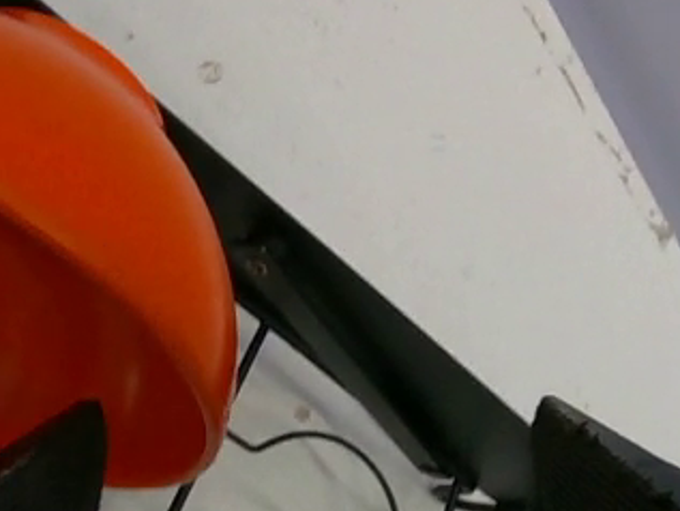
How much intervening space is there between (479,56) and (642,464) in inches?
9.48

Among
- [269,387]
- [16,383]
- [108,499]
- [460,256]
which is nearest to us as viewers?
[16,383]

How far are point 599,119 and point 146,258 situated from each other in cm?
29.8

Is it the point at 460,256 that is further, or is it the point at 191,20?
the point at 460,256

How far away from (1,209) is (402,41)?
0.221 meters

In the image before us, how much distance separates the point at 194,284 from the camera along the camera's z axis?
119 mm

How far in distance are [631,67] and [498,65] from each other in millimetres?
77

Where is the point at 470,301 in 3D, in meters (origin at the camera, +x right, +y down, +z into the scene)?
(0.048, 0.017, 0.309)

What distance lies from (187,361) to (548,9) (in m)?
0.287

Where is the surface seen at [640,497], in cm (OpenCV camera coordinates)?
(3.5, 2.8, 9.6)

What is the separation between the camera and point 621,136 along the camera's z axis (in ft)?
1.273

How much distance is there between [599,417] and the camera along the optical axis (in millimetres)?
349

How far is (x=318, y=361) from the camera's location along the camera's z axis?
0.767 feet

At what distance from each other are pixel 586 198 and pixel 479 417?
0.518ft

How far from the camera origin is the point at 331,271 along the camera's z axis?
19.5 cm

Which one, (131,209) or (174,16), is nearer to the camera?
(131,209)

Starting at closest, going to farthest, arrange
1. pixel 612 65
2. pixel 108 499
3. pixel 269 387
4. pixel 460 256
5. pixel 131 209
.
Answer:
pixel 131 209, pixel 108 499, pixel 269 387, pixel 460 256, pixel 612 65

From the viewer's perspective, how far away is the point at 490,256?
1.043ft

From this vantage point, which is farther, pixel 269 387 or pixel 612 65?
pixel 612 65

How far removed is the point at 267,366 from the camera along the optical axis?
9.06 inches

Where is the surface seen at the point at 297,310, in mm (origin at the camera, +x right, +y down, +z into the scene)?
(-10, 13, 201)

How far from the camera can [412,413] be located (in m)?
0.239

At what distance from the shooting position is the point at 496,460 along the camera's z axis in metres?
0.246
